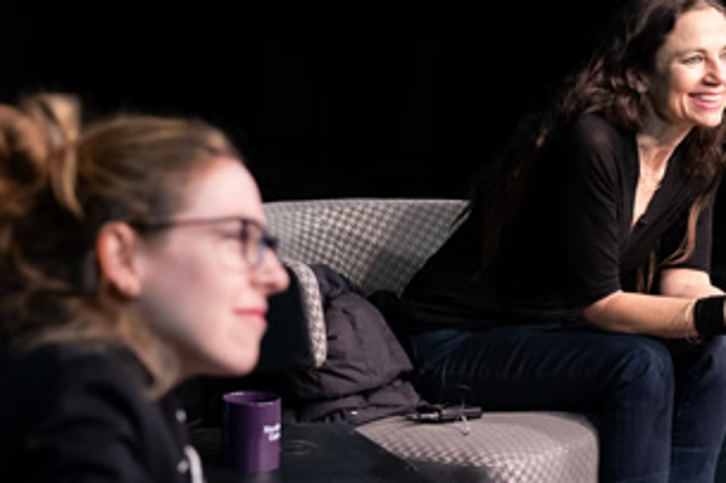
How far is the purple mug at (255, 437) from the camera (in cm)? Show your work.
Edges: (251, 390), (251, 473)
Actual span ≈ 12.0 cm
Span in pixels = 473 - 390 = 83 px
Focal length ≈ 2090 px
Distance from the camera = focal length * actual span / span in pixels = 2090 * 12.0 / 83 = 302.2 cm
